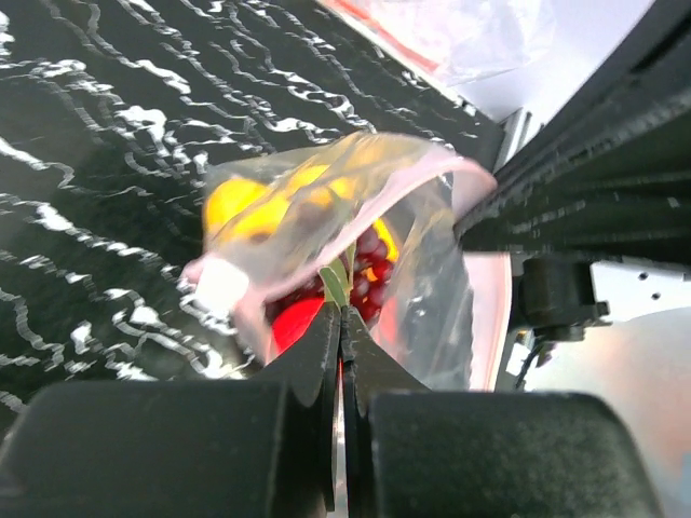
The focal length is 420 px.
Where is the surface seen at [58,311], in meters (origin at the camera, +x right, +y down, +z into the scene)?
(-0.233, 0.039, 0.337)

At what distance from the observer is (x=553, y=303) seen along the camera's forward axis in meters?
0.39

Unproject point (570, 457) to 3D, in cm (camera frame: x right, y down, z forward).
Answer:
(1.6, 1.4, 3.0)

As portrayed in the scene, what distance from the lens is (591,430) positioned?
0.03 m

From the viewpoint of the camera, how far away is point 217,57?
1.460 feet

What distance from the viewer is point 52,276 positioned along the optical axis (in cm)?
34.1

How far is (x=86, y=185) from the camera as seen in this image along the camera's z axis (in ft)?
1.20

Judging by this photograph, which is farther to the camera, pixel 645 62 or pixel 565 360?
pixel 565 360

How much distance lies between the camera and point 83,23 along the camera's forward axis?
397mm

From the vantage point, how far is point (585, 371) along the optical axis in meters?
0.56

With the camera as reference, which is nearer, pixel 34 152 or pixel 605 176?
pixel 605 176

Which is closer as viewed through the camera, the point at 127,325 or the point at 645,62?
the point at 645,62

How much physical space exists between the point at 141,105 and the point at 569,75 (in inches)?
20.54

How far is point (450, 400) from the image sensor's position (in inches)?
1.31

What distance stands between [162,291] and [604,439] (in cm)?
38.7

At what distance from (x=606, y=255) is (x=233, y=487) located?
0.438 feet

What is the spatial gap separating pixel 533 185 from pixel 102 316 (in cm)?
35.2
